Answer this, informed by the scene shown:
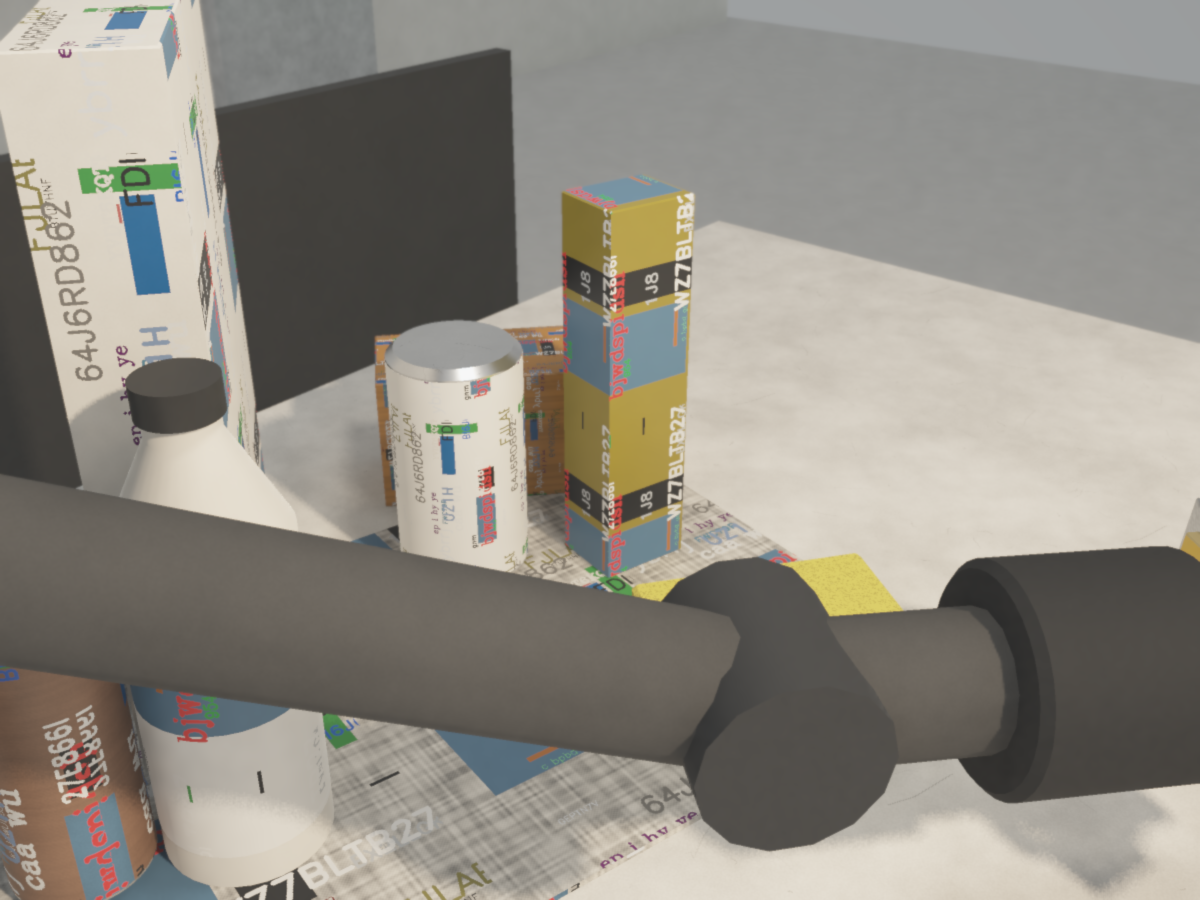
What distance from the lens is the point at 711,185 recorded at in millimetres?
3356

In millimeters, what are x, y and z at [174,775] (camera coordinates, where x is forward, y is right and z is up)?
(453, -151, -115)

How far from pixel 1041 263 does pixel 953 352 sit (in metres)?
2.096

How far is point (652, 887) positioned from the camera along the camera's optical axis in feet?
1.575

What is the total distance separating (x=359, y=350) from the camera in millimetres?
1243

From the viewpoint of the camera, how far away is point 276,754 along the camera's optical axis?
0.456 metres

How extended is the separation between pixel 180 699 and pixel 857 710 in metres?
0.230

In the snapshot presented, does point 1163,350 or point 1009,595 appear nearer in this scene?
point 1009,595

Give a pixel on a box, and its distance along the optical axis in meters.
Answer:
(625, 368), 0.604 meters

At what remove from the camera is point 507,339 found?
0.619 m

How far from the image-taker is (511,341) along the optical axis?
2.023ft

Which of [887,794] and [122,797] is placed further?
[887,794]

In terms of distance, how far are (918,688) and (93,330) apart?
295mm

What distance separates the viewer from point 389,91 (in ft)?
3.843

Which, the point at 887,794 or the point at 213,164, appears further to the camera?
the point at 213,164

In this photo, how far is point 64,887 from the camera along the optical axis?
1.494 ft

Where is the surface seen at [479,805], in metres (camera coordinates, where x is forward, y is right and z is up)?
(0.513, -0.048, -0.143)

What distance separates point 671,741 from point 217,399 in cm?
18.2
